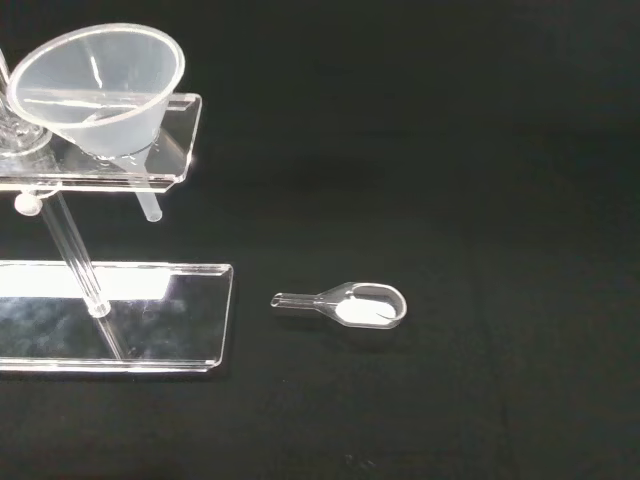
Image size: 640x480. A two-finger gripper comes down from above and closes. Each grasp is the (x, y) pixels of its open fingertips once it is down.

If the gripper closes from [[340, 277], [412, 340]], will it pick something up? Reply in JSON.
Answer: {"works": true}

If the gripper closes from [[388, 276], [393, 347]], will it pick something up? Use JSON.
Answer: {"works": true}

